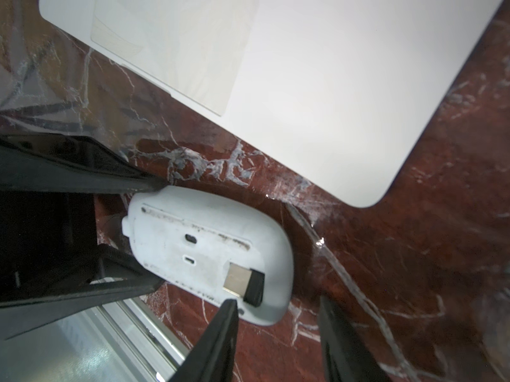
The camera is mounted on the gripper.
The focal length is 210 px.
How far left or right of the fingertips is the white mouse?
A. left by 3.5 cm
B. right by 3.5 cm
A.
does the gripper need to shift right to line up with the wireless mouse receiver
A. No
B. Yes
A.
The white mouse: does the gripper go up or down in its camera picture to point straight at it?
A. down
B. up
B.
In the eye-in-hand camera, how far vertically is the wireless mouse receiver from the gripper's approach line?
up by 0.7 cm
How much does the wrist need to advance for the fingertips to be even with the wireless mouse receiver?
0.9 cm
